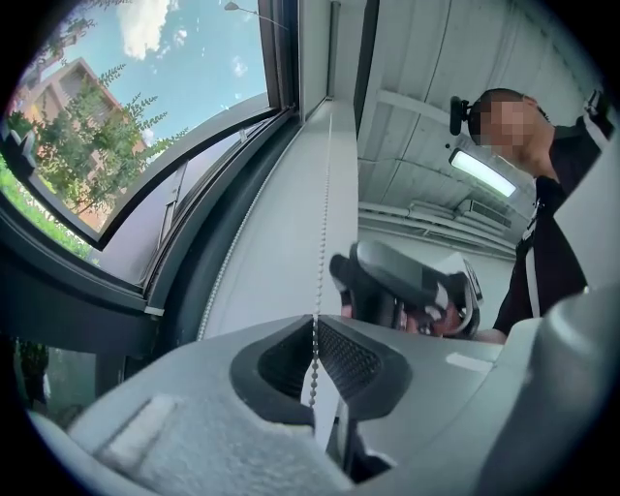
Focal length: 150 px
The actual distance between the spot at pixel x=277, y=355 and the beads at x=315, y=341 is close to 4.0 cm.
The actual distance between the spot at pixel x=400, y=121 and the spot at pixel x=219, y=299 is close to 179.0 cm.
The actual distance between the spot at pixel x=417, y=294 and the spot at pixel x=254, y=163 is close to 38.0 cm.
The actual distance between the spot at pixel x=344, y=296 and the spot at pixel x=419, y=313 is close to 7.3 cm.
In this photo, of the beads at x=315, y=341 and the spot at pixel x=344, y=296, the one closer to the camera is the beads at x=315, y=341.
Of the two, the spot at pixel x=277, y=355 and the spot at pixel x=417, y=294, the farther is the spot at pixel x=417, y=294.
The spot at pixel x=400, y=121 lies at roughly 100.0 cm from the camera.
